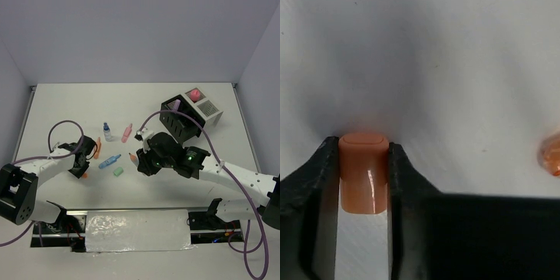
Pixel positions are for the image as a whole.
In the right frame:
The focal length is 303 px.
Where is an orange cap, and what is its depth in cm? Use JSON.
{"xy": [363, 175], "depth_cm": 13.3}
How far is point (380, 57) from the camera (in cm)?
13.3
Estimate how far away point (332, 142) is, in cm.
14.0
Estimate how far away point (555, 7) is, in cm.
12.7
